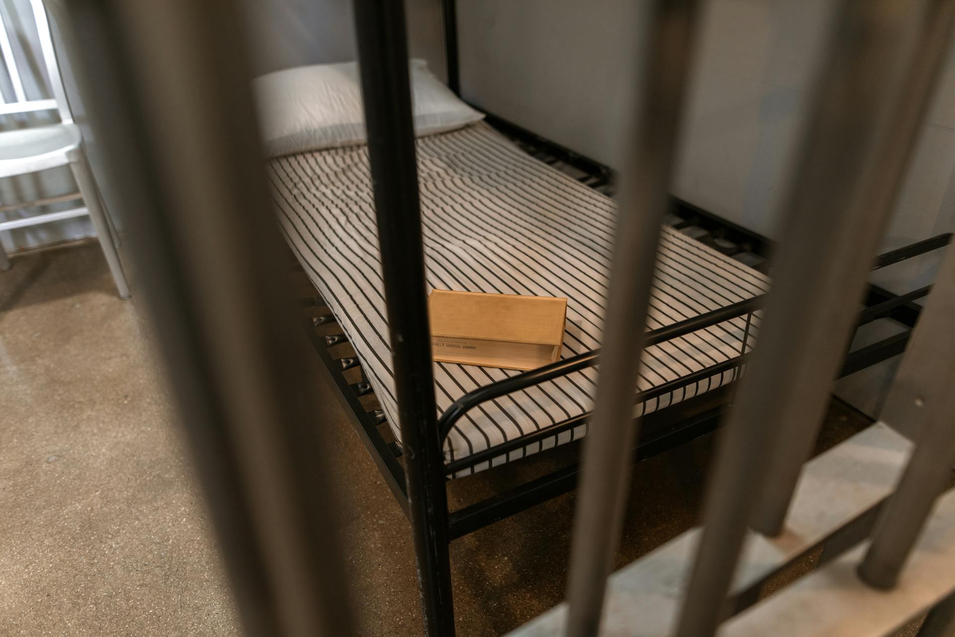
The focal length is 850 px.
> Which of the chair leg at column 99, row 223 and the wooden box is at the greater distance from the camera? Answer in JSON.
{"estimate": "chair leg"}
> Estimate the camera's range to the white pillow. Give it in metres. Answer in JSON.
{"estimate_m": 2.60}
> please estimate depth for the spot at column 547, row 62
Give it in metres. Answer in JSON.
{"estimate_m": 2.65}
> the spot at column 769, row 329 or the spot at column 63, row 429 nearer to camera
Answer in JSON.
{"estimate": "spot at column 769, row 329"}
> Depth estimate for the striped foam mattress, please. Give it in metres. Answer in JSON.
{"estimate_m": 1.95}
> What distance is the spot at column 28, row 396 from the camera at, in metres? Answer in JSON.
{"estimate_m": 2.18}
